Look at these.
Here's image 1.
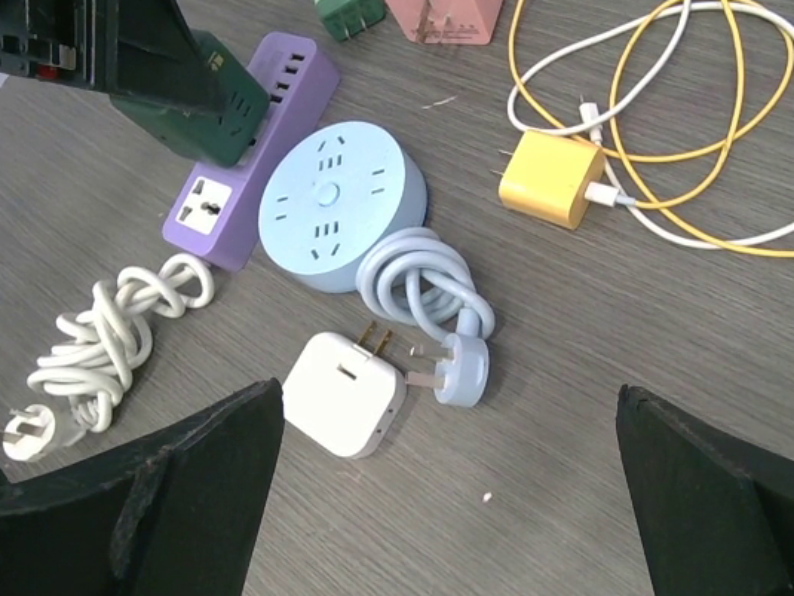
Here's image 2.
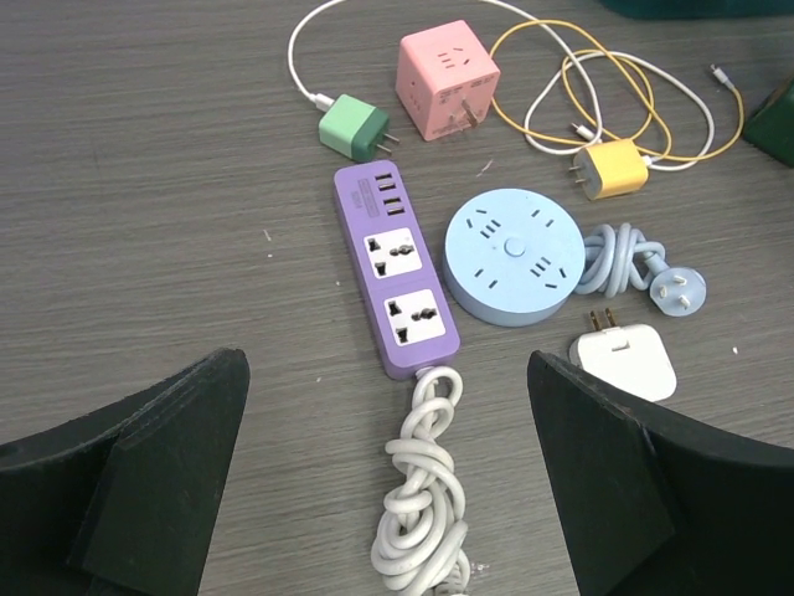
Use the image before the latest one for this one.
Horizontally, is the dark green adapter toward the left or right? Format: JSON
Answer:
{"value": "left"}
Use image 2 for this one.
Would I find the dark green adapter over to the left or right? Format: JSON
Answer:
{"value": "right"}
